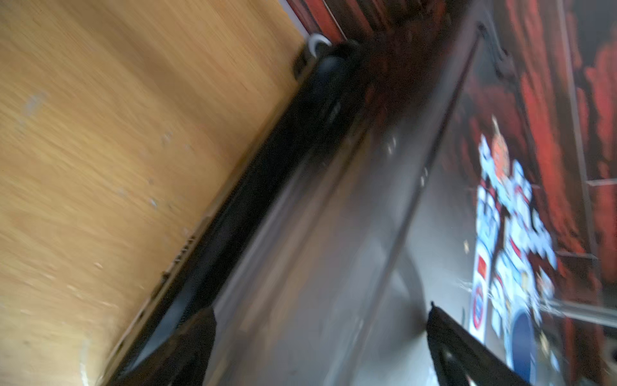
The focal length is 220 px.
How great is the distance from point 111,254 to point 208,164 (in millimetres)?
117

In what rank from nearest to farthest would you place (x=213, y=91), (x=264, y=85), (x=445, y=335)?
(x=445, y=335)
(x=213, y=91)
(x=264, y=85)

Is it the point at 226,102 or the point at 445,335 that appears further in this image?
the point at 226,102

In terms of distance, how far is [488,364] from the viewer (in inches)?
2.48

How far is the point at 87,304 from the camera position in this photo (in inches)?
7.03

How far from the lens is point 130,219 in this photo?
0.201m

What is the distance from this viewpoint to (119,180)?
7.82 inches

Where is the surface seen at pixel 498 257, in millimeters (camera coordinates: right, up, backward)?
(137, -45, -158)

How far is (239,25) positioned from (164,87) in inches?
5.41

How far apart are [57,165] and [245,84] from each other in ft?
0.664

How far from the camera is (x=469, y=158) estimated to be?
139 millimetres

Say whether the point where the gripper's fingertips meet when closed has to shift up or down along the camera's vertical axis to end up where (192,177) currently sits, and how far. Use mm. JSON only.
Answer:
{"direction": "up", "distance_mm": 66}

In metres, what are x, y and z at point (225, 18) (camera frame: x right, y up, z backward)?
(-0.111, 0.211, -0.279)

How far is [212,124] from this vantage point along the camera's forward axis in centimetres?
25.7

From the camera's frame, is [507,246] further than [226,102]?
No

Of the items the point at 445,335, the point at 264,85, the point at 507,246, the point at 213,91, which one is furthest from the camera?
the point at 264,85

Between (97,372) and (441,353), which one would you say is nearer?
(441,353)

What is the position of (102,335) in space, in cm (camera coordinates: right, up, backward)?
(-17.7, -11.4, -18.2)

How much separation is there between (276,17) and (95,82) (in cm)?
25.2

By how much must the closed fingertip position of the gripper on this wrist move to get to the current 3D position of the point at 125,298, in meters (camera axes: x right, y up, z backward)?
(-0.167, -0.039, -0.098)

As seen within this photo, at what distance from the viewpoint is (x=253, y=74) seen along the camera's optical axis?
29.8cm

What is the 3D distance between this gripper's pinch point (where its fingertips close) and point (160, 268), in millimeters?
189

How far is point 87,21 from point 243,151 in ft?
0.564

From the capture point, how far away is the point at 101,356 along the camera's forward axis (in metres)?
0.180

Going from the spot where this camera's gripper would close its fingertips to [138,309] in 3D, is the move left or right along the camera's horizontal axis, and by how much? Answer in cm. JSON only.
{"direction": "left", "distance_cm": 16.0}

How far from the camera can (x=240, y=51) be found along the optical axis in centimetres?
28.8
